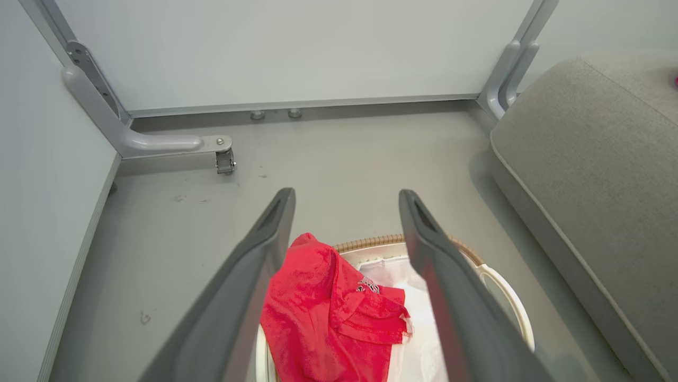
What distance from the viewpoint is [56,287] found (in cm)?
31.8

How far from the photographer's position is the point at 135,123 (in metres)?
0.658

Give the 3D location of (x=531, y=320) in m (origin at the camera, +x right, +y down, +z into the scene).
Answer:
(0.349, 0.253, 0.456)

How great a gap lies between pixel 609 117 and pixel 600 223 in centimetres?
15.7

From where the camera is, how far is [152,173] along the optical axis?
22.51 inches

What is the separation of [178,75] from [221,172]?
0.225 m

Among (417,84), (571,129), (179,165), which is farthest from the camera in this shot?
(417,84)

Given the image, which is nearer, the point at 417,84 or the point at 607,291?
the point at 607,291

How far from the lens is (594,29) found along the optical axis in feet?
2.229

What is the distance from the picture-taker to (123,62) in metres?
0.490

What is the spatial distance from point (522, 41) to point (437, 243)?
2.746ft

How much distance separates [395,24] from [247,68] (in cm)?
33.9

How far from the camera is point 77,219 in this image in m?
0.369

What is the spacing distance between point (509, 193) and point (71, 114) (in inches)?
31.89

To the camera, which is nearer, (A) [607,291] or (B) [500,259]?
(A) [607,291]

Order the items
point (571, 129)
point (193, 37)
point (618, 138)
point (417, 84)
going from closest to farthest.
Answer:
point (618, 138) < point (571, 129) < point (193, 37) < point (417, 84)

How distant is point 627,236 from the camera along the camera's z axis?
343 mm

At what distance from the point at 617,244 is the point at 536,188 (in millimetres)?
147

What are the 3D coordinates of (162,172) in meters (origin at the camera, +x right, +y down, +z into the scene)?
(-0.399, -0.022, 0.576)

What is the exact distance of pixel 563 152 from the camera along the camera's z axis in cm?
41.9

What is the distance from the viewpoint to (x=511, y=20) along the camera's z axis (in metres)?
0.611

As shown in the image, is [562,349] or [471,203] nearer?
[562,349]

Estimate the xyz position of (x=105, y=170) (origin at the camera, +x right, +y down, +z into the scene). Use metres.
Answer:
(-0.417, -0.021, 0.445)
